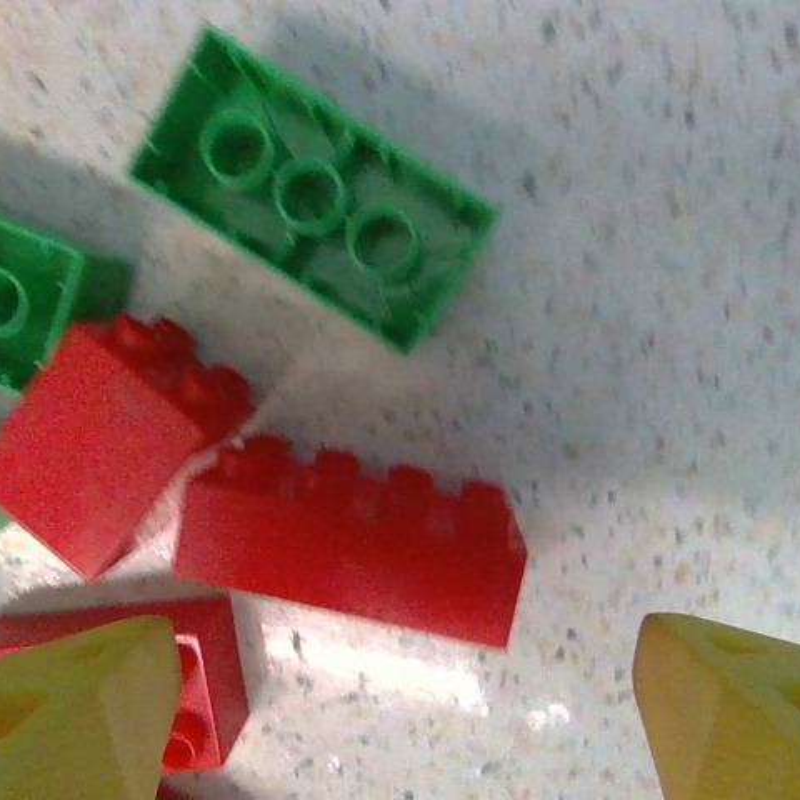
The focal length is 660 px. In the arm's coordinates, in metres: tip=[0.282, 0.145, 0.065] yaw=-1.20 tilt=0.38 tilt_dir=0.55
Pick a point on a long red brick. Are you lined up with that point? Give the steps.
Long red brick: pixel (352, 540)
Where the gripper would land: (414, 586)
Offset right in the picture: about -0.012 m
Offset up in the picture: about 0.009 m
Picture right, in the arm's axes = (cos(yaw), sin(yaw)) = (cos(-1.20), sin(-1.20)) = (0.362, -0.932)
Picture up, in the arm's axes = (-sin(yaw), cos(yaw)) = (0.932, 0.362)
Move = offset right * picture right + offset up * picture up = -0.012 * (0.362, -0.932) + 0.009 * (0.932, 0.362) = (0.004, 0.014) m
New position = tip + move = (0.282, 0.145) + (0.004, 0.014) = (0.286, 0.159) m
Length of the move = sqrt(0.004^2 + 0.014^2) = 0.015 m
Lined up (within 0.02 m)? 0.015 < 0.02, so yes
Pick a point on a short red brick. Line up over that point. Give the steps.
Short red brick: pixel (102, 440)
Where the gripper would land: (414, 586)
Offset right in the picture: about -0.057 m
Offset up in the picture: about 0.027 m
Picture right, in the arm's axes = (cos(yaw), sin(yaw)) = (cos(-1.20), sin(-1.20)) = (0.362, -0.932)
Picture up, in the arm's axes = (-sin(yaw), cos(yaw)) = (0.932, 0.362)
Move = offset right * picture right + offset up * picture up = -0.057 * (0.362, -0.932) + 0.027 * (0.932, 0.362) = (0.005, 0.063) m
New position = tip + move = (0.282, 0.145) + (0.005, 0.063) = (0.287, 0.208) m
Length of the move = sqrt(0.005^2 + 0.063^2) = 0.063 m
Lined up before the move (within 0.02 m)? 0.063 >= 0.02, so no
